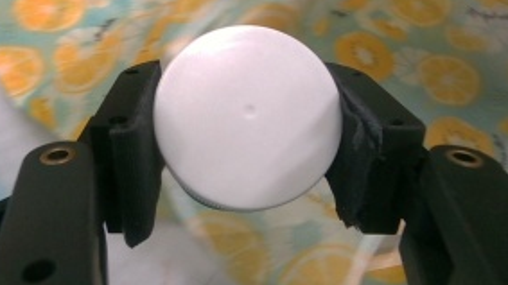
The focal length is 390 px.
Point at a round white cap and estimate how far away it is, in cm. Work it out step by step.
Pixel: (246, 115)
Edge pixels: (155, 117), (340, 117)
Apparent size = 340 - 155 = 185 px
Actual size: about 4.1 cm
Distance = focal length * actual size / apparent size = 390 * 4.1 / 185 = 8.6 cm
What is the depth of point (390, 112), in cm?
7.6
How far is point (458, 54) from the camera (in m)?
0.311
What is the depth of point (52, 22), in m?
0.295
